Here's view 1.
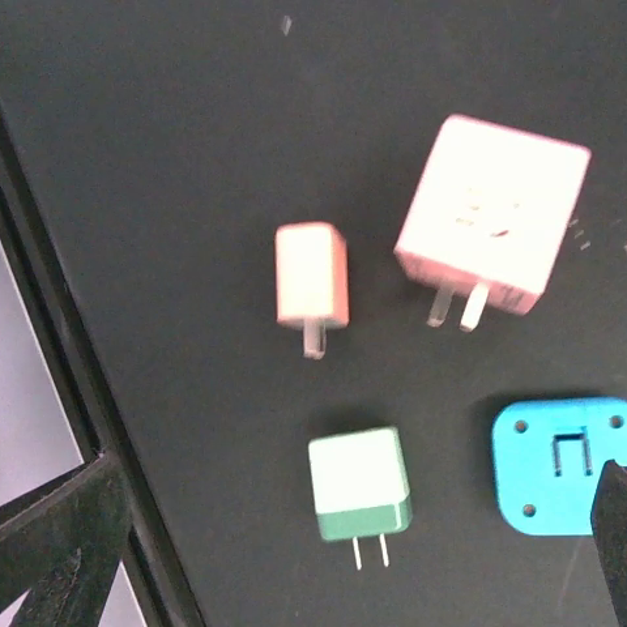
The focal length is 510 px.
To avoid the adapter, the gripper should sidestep left.
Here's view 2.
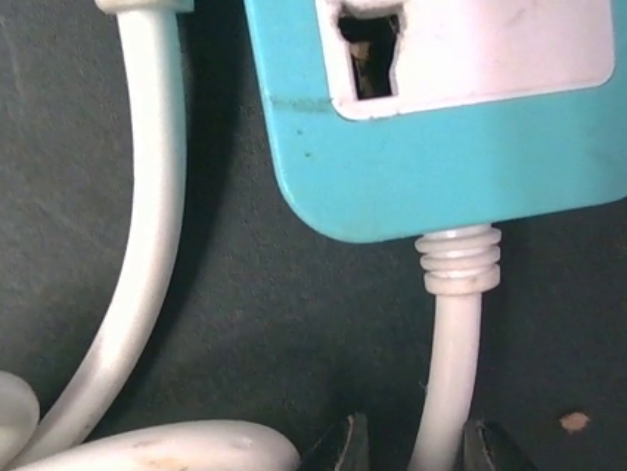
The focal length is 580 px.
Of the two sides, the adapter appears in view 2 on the right.
